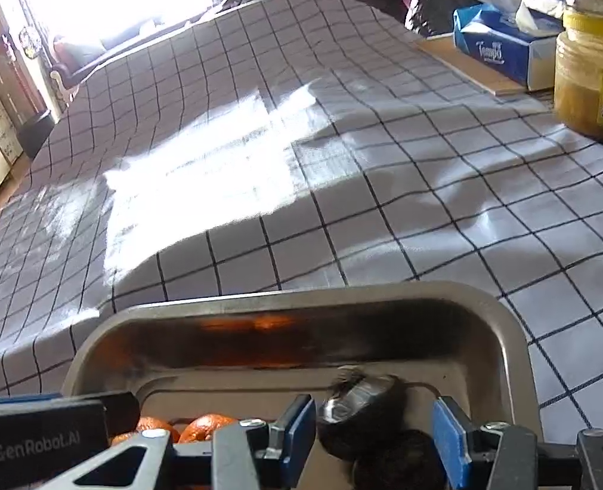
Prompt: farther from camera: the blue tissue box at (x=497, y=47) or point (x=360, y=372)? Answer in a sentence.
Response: Comparing point (x=360, y=372) and the blue tissue box at (x=497, y=47), the more distant object is the blue tissue box at (x=497, y=47).

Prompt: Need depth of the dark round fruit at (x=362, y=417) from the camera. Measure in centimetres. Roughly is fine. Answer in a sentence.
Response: The camera sees the dark round fruit at (x=362, y=417) at a depth of 16 cm.

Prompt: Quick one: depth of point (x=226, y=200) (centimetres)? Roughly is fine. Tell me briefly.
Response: From the lens, point (x=226, y=200) is about 35 cm away.

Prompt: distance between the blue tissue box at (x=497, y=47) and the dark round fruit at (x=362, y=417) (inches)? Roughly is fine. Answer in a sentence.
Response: The blue tissue box at (x=497, y=47) and the dark round fruit at (x=362, y=417) sit about 16 in from each other.

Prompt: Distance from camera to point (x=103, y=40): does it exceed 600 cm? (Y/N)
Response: N.

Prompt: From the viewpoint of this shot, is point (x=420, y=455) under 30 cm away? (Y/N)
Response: Y.

